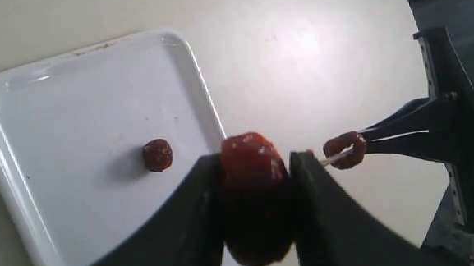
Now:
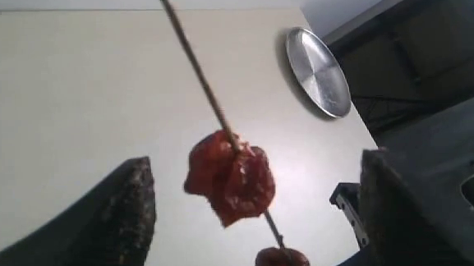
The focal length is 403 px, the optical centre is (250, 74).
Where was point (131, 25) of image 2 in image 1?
out of view
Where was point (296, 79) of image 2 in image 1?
out of view
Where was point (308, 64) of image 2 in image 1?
out of view
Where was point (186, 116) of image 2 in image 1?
out of view
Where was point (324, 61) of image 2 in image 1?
out of view
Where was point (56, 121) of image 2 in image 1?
out of view
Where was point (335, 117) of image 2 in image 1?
out of view
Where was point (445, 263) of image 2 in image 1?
on the gripper
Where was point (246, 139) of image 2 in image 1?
out of view
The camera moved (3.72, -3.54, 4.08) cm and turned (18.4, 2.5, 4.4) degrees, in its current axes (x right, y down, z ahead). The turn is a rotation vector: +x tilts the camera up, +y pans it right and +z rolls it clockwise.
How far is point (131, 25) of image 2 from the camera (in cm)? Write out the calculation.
In image 1: out of view, so can't triangulate
Estimated depth ≈ 49.7 cm
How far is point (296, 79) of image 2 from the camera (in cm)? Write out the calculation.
In image 1: out of view, so can't triangulate
Estimated depth ≈ 74.3 cm
